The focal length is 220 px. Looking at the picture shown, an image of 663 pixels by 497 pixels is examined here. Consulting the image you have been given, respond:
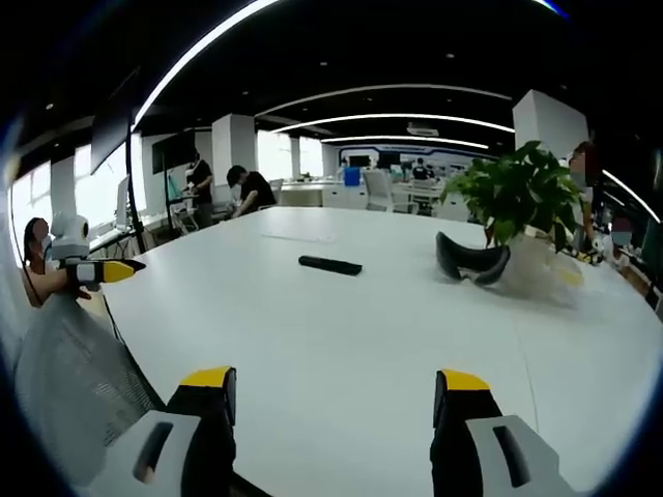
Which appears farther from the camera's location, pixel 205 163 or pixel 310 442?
pixel 205 163

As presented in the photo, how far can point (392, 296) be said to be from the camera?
1.200 feet

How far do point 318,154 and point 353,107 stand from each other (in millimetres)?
2060

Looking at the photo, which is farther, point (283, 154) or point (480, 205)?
point (283, 154)

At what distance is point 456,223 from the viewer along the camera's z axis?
0.90m

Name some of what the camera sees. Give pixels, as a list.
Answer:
- potted plant (518, 206)

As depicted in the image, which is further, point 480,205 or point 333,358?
point 480,205

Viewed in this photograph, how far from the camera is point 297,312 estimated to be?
33.4cm

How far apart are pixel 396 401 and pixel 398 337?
10.2 centimetres

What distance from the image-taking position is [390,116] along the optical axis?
13.322 feet

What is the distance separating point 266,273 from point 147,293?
12.30 inches

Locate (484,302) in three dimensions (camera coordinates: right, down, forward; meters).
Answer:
(0.275, 0.072, 0.323)

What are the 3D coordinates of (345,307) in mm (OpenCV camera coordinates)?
(20, 70, 346)

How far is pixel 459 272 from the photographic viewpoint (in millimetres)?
397

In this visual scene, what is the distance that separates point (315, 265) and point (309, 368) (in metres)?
0.28

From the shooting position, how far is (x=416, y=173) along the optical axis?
16.188 feet

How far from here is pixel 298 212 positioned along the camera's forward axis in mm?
1158

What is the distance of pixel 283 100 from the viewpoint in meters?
3.18
